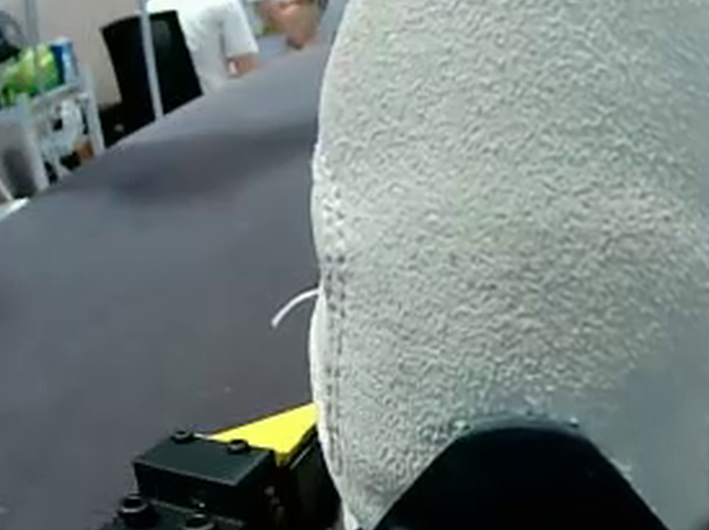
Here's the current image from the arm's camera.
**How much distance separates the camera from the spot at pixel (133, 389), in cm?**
The scene depth at the spot at pixel (133, 389) is 18.5 centimetres.

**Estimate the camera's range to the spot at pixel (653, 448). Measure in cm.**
The spot at pixel (653, 448) lies at roughly 5.8 centimetres from the camera.

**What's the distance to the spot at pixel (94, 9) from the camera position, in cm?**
The camera sees the spot at pixel (94, 9) at a depth of 273.4 centimetres.

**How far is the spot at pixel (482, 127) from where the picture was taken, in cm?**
The distance from the camera to the spot at pixel (482, 127) is 6.1 centimetres.

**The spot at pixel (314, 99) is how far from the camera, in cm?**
The image puts the spot at pixel (314, 99) at a depth of 55.9 centimetres.

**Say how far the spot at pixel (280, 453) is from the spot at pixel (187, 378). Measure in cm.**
From the spot at pixel (280, 453) to the spot at pixel (187, 378) it is 10.6 centimetres.

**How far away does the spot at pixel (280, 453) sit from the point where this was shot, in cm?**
The spot at pixel (280, 453) has a depth from the camera of 9.1 centimetres.

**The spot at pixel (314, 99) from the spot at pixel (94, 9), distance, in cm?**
Measured point to point, the spot at pixel (314, 99) and the spot at pixel (94, 9) are 297.1 centimetres apart.

